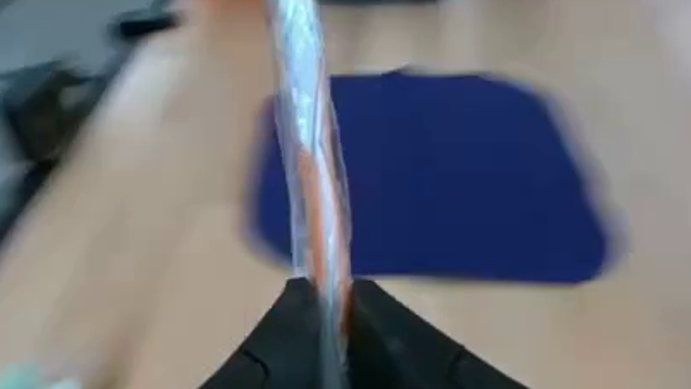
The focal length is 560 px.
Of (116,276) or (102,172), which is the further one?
(102,172)

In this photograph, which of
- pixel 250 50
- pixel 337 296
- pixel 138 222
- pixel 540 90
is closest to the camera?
pixel 337 296

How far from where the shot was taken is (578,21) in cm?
48.1

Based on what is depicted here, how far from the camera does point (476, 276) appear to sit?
0.883 feet

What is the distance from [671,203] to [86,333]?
0.302 m

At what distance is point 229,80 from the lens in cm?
40.3

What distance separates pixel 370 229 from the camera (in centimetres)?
29.0

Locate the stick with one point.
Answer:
(329, 295)

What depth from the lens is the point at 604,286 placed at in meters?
0.269

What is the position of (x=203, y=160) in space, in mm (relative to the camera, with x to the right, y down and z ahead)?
(-87, -20, 333)

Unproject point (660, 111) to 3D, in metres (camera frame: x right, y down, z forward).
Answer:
(0.198, -0.053, 0.381)

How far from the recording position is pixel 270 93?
1.284ft

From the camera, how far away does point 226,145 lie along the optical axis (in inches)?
13.53

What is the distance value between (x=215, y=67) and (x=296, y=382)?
385mm

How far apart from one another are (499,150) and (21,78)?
0.288 m

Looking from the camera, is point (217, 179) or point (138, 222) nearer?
point (138, 222)

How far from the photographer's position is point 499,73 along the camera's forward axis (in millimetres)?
416

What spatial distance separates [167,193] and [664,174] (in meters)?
0.279
